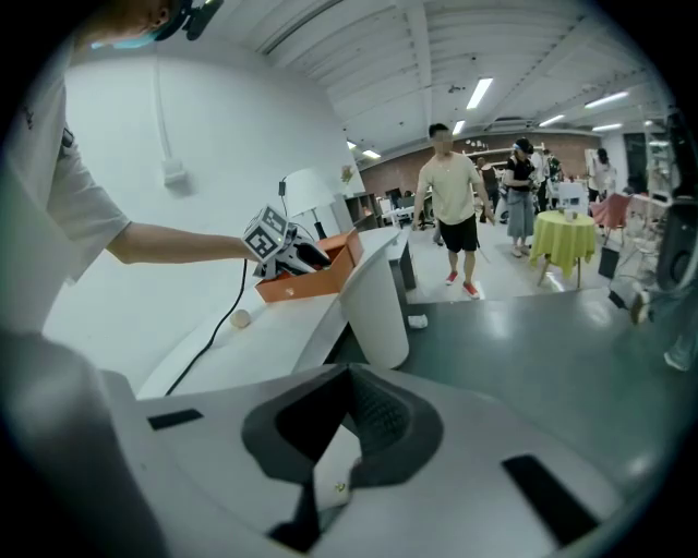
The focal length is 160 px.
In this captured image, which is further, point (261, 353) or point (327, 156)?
point (327, 156)

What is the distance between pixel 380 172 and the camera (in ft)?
14.882

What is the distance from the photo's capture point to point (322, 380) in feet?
0.264

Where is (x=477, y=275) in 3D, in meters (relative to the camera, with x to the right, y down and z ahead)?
(1.485, -0.065, 1.660)

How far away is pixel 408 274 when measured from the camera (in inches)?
72.06

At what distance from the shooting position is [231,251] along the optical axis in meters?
0.291

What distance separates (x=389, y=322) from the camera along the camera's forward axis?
2.473 ft

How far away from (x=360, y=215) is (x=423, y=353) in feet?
4.086

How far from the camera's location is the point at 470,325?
3.063 ft

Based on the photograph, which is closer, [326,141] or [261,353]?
[261,353]

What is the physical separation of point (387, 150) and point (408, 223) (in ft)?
7.849

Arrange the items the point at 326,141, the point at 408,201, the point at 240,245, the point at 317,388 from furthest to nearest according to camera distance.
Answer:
the point at 408,201
the point at 326,141
the point at 240,245
the point at 317,388

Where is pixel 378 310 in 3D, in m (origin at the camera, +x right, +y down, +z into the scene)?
(0.125, 0.129, 0.712)

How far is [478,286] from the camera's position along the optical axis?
149.9 centimetres

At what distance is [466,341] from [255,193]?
56.75 inches

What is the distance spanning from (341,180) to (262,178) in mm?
936

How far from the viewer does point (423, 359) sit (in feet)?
2.845
